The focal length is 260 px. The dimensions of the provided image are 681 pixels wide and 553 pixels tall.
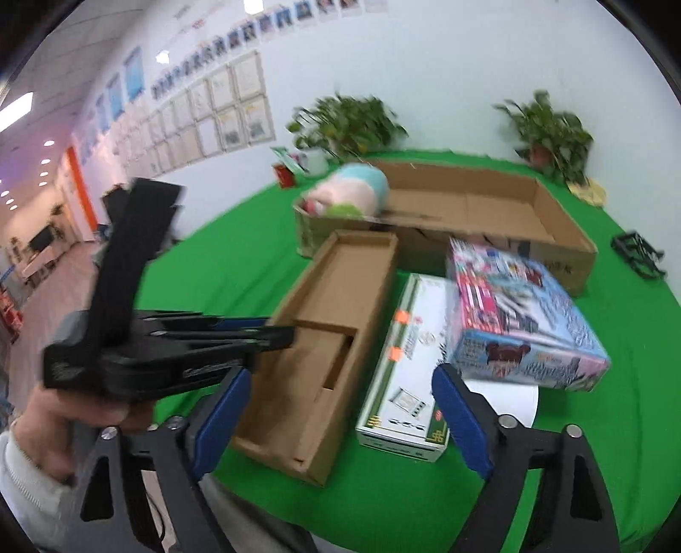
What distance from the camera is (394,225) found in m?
0.322

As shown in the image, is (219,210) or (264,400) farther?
(219,210)

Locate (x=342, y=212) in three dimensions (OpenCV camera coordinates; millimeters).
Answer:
(1, -118, 360)

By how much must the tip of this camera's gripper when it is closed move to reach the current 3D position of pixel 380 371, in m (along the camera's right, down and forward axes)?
(0.028, 0.021, 0.060)

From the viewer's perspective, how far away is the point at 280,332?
0.578 feet

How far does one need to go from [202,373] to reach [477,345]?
0.170 meters

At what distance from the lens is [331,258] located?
1.033 ft

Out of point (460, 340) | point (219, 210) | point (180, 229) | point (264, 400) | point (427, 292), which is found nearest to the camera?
point (460, 340)

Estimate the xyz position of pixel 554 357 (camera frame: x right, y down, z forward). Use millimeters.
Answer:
(145, 43, 131)

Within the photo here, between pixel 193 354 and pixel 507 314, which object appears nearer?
pixel 193 354

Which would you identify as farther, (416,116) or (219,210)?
(219,210)

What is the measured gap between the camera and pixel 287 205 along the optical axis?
2.004 feet

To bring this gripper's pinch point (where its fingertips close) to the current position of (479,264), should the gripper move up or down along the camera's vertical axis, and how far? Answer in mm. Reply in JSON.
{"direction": "up", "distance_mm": 66}

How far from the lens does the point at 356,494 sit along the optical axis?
6.05 inches

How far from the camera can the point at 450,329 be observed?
0.620 ft

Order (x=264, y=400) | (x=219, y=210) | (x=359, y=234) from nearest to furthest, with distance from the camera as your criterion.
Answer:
(x=264, y=400)
(x=359, y=234)
(x=219, y=210)

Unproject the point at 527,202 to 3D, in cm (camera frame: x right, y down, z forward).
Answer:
(45.2, -22.5, 48.7)

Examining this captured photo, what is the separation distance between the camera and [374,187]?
39.9 cm

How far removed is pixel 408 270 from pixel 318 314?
0.173m

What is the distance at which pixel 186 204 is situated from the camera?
231.0cm

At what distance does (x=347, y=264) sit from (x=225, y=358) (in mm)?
194

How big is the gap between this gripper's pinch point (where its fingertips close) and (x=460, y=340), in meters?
0.080

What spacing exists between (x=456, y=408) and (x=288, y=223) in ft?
1.604

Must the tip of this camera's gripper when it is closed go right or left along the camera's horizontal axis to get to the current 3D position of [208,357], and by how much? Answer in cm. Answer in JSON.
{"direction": "left", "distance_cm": 7.4}

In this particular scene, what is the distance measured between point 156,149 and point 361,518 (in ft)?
10.743

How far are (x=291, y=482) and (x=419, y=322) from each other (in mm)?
174

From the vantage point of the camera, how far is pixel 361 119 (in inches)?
38.52
